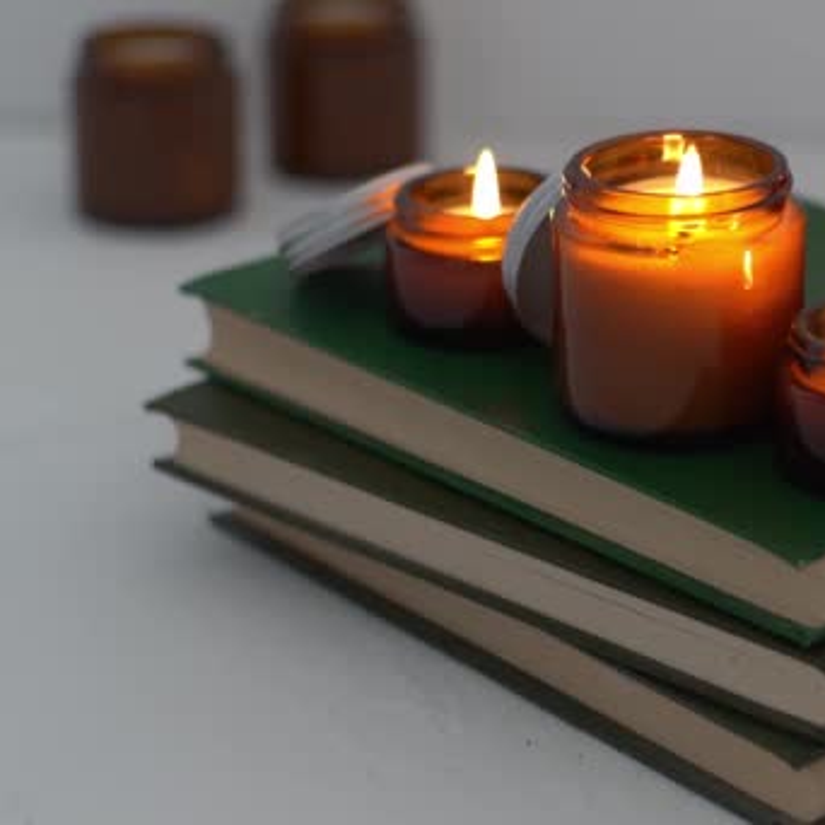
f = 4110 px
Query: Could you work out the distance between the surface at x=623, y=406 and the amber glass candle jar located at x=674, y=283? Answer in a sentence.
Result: The amber glass candle jar located at x=674, y=283 lies at a distance from the surface at x=623, y=406 of about 3.7 centimetres.
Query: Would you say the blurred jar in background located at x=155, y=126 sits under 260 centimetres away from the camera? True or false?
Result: true
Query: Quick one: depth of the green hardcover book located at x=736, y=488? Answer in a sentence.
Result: Relative to the camera, the green hardcover book located at x=736, y=488 sits at a depth of 106.0 centimetres.
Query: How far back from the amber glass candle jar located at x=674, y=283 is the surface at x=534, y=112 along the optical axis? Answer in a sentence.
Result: The depth of the surface at x=534, y=112 exceeds that of the amber glass candle jar located at x=674, y=283 by 56.1 centimetres.
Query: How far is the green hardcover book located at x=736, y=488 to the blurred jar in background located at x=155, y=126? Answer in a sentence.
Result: The distance from the green hardcover book located at x=736, y=488 to the blurred jar in background located at x=155, y=126 is 48.2 centimetres.
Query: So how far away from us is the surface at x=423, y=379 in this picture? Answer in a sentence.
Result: Seen from the camera, the surface at x=423, y=379 lies at a depth of 113.1 centimetres.
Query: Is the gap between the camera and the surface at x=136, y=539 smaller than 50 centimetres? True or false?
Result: false
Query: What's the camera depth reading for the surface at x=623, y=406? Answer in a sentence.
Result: The surface at x=623, y=406 has a depth from the camera of 107.8 centimetres.
